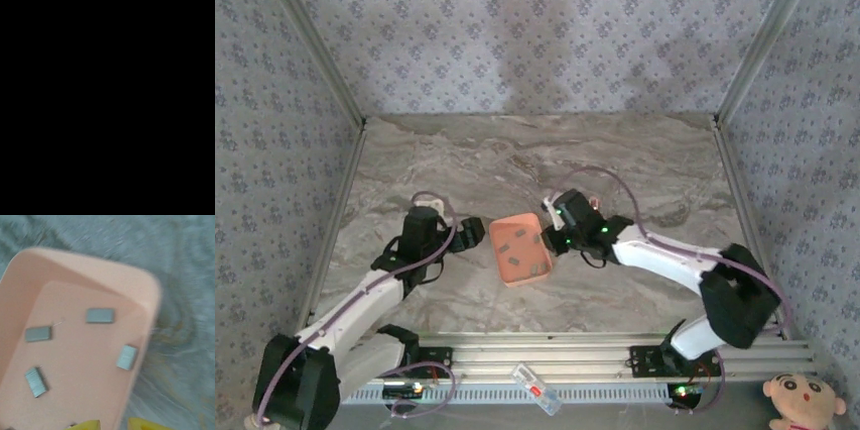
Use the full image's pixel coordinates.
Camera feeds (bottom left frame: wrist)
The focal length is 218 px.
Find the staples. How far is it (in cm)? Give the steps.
Location: (100, 314)
Edge pixels: (86, 315), (114, 316)
Apparent size = √((114 - 86)² + (316 - 315)²) = 28 px
Real size ≈ 2.6 cm
Depth = focal length · real size / apparent size = 218 · 2.6 / 28 = 20.2 cm
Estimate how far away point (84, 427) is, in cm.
8.2
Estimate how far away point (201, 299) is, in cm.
19.0
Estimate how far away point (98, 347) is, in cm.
19.6
